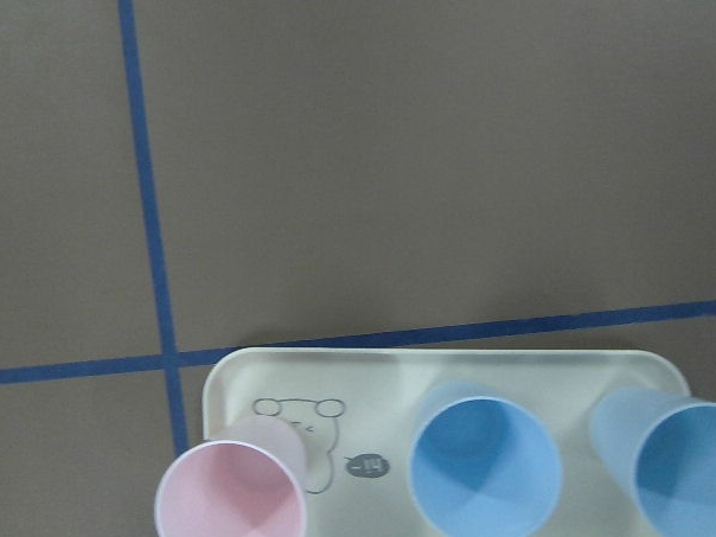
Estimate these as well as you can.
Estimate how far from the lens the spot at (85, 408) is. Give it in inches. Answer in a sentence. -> The distance between the lens and the spot at (85, 408) is 14.5 inches.
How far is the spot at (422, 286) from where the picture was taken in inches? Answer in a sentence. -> The distance from the camera to the spot at (422, 286) is 14.1 inches.
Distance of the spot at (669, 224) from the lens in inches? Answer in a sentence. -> Measured from the camera, the spot at (669, 224) is 13.8 inches away.
